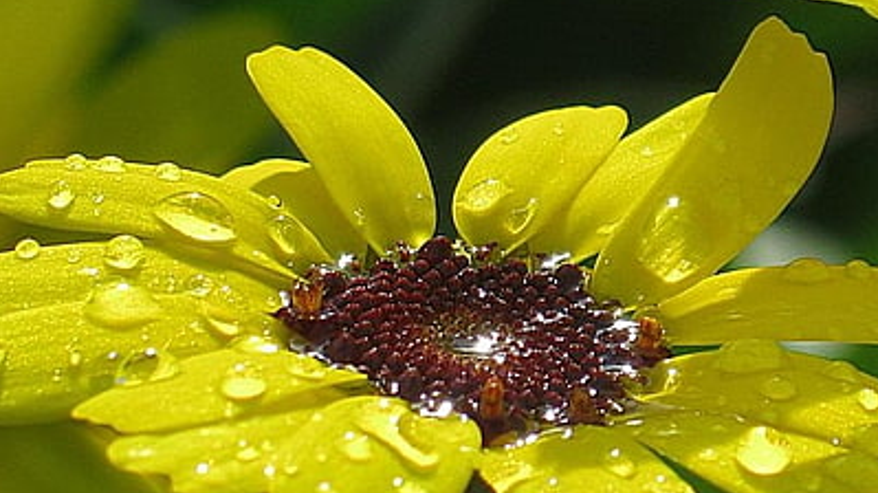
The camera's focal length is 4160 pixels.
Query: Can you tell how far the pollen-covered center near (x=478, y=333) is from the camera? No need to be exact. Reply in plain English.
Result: Close to 162 millimeters.
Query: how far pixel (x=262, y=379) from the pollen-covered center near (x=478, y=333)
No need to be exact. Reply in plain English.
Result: Just about 14 millimeters.
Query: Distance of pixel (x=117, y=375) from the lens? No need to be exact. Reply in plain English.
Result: Maybe 152 millimeters.
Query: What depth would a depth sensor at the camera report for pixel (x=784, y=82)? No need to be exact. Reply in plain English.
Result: Its depth is about 166 millimeters.
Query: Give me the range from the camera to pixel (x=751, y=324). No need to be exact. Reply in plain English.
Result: Roughly 162 millimeters.
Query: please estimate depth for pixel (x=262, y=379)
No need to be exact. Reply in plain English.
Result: That's 151 millimeters.
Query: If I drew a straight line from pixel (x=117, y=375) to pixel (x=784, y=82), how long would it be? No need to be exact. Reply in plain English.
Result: Around 30 millimeters, point to point.
